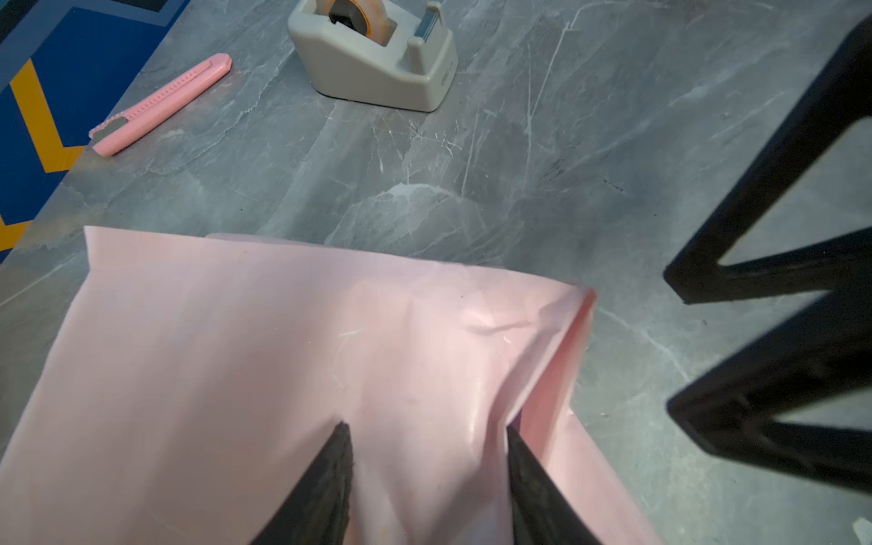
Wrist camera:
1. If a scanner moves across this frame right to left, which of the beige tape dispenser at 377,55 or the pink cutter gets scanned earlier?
The beige tape dispenser.
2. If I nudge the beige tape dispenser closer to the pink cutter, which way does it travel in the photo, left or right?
Left.
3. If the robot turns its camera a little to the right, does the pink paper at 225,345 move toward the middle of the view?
No.
